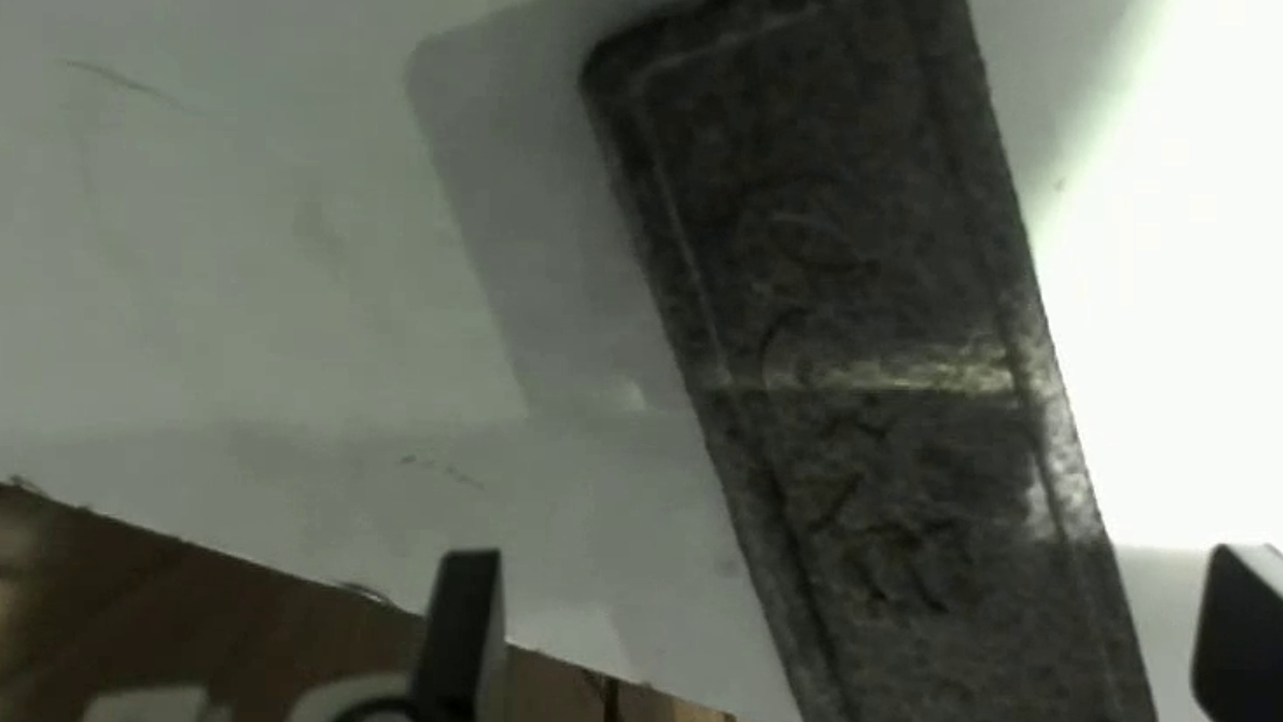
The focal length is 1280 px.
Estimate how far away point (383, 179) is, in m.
0.207
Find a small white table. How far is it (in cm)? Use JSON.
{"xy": [86, 214], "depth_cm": 20.9}
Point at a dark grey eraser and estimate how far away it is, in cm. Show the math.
Pixel: (859, 357)
Edge pixels: (703, 433), (1048, 331)
Size in pixels = √((1048 − 703)² + (433 − 331)²) = 360 px
Real size ≈ 5.5 cm
Distance = focal length × real size / size in pixels = 1280 × 5.5 / 360 = 19.6 cm
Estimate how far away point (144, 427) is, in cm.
21.6
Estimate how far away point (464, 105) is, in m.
0.204
